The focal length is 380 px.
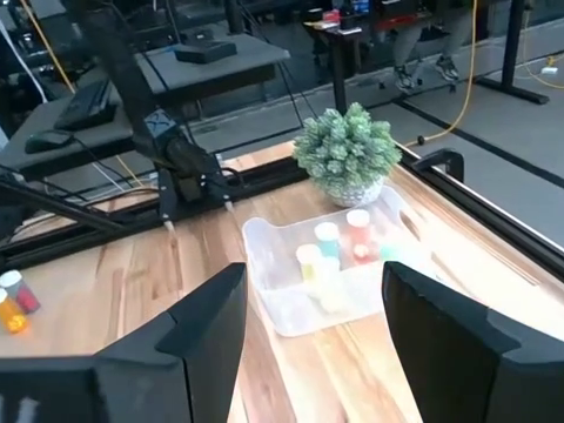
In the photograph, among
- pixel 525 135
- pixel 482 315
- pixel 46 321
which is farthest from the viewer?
pixel 525 135

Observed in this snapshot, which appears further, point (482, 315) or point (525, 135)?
point (525, 135)

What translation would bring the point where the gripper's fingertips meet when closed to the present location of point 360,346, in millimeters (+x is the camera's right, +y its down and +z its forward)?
(69, 120, 280)

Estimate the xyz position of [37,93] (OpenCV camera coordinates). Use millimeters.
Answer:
(-2024, -976, 3125)

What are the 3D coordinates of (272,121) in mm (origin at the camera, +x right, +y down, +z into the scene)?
(-85, -778, 3294)

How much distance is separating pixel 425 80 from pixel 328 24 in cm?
127.4

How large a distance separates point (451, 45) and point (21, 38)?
338.6cm

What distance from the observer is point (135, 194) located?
756 mm

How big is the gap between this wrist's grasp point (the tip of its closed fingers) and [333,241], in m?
0.34

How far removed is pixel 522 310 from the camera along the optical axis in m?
0.39

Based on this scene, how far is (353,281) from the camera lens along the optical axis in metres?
0.38

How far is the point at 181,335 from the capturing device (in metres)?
0.06

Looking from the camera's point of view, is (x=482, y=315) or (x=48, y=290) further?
(x=48, y=290)

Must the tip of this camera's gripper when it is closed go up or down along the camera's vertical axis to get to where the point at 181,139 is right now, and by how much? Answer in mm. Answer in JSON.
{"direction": "up", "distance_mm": 131}

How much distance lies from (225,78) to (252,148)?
1.95m

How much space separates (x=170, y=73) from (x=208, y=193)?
512 mm

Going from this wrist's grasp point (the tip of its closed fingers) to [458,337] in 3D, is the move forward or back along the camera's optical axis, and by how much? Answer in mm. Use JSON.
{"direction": "back", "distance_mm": 42}

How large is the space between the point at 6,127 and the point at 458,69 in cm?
380.7

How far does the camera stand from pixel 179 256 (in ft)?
1.88

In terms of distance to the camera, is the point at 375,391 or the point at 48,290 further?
the point at 48,290

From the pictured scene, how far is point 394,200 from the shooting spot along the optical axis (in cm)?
48.5

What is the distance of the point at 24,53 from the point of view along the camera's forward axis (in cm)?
299.0

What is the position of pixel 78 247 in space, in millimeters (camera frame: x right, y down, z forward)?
(-339, 60, 632)

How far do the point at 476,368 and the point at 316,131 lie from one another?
51.5 centimetres

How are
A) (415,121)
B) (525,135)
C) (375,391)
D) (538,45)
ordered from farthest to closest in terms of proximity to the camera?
(538,45), (415,121), (525,135), (375,391)

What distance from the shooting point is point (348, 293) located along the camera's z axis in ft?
1.28

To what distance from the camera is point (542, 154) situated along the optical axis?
2129 mm
